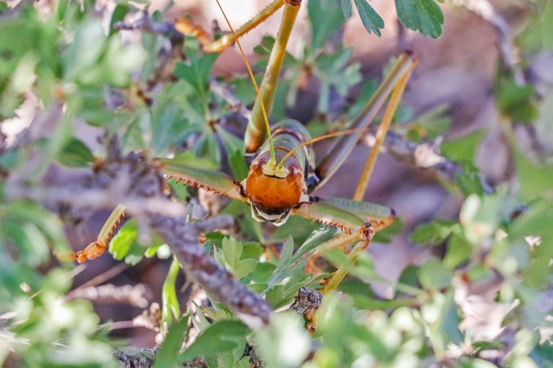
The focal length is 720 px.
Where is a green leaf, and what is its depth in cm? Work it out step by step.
Position in the image: (217, 340)
Edges: (177, 359), (245, 326)
Apparent size = √((245 - 177)² + (359 - 326)²) = 76 px
Real size ≈ 1.1 cm
Depth = focal length × real size / apparent size = 720 × 1.1 / 76 = 10.4 cm
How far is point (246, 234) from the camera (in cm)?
15.4
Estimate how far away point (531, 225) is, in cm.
10.0
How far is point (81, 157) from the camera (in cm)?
14.8
